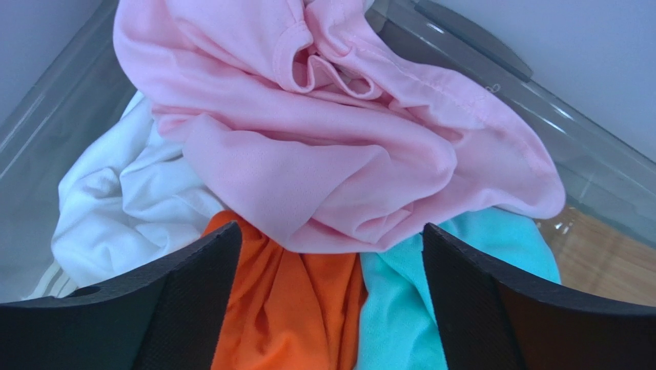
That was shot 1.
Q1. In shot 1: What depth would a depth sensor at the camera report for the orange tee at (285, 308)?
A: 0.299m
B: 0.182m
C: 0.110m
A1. B

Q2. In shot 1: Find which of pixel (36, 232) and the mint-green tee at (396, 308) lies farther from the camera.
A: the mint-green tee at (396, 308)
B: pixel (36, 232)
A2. B

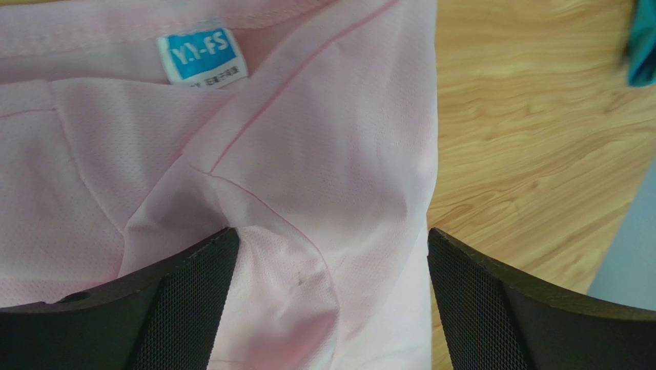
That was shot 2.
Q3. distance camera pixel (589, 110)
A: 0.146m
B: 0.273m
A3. B

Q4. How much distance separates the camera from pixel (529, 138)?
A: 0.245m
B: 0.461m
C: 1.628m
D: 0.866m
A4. A

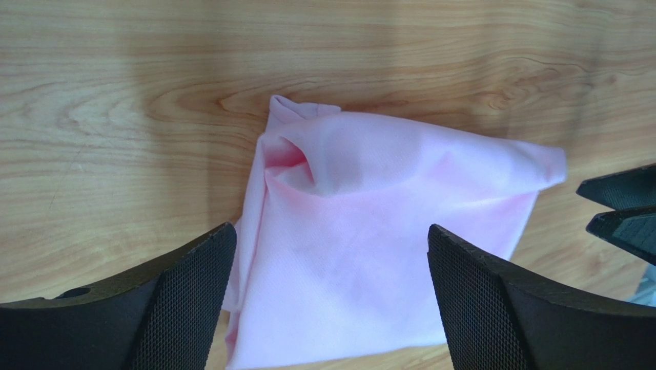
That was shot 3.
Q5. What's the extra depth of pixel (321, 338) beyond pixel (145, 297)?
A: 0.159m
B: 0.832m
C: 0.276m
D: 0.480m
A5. A

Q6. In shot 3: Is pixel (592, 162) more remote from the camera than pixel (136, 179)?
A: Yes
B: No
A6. A

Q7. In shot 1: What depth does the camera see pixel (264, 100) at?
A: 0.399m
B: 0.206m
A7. B

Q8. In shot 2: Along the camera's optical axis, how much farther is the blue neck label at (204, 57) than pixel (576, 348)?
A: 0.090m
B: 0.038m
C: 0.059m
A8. C

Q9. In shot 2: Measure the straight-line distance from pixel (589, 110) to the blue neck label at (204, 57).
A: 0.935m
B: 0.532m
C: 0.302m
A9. C

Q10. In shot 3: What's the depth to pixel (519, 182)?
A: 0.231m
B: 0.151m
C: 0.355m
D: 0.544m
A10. A

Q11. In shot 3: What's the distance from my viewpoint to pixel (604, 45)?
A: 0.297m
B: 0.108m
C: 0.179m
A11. A

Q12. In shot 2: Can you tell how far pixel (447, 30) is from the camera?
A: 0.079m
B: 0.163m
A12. B

